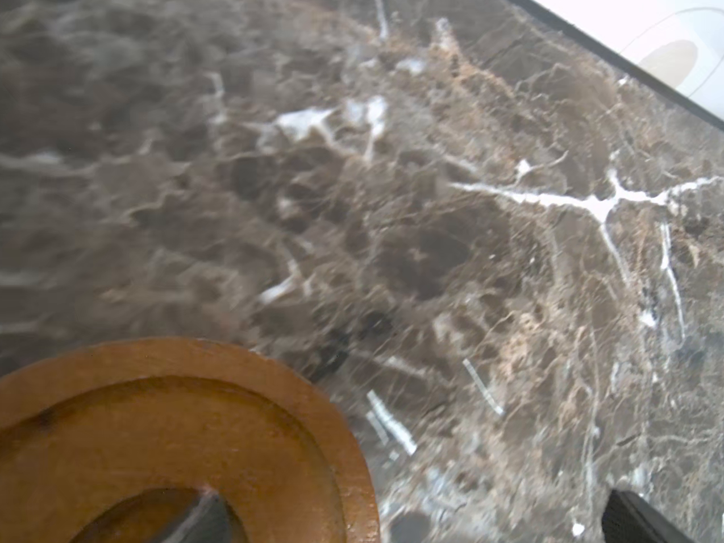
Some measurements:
wrist-cam end effector alignment to the brown wooden saucer-shaped coaster at (x=28, y=489): left: 7.8cm, up: 2.2cm
